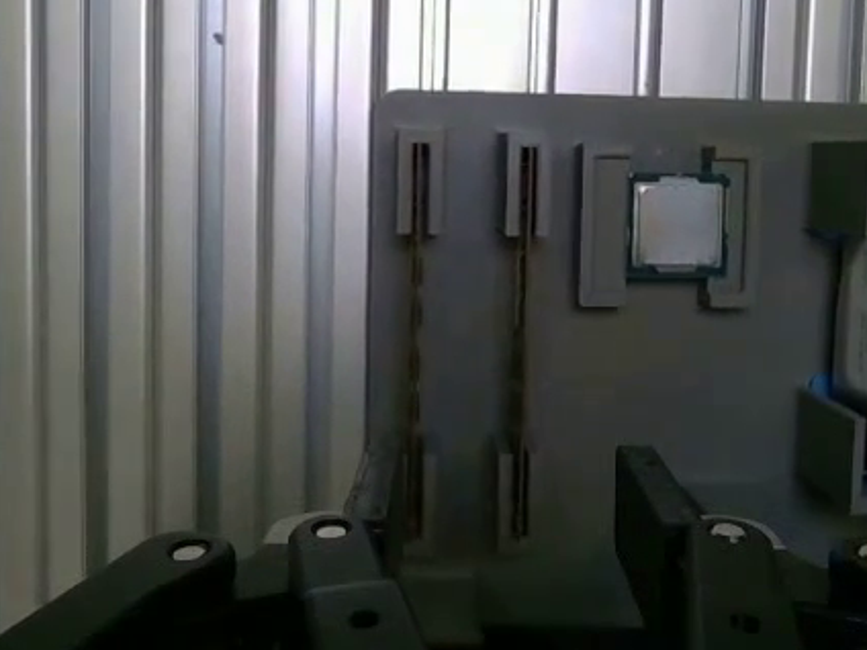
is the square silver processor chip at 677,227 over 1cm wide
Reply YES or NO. YES
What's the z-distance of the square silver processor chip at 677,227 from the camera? 28.2cm
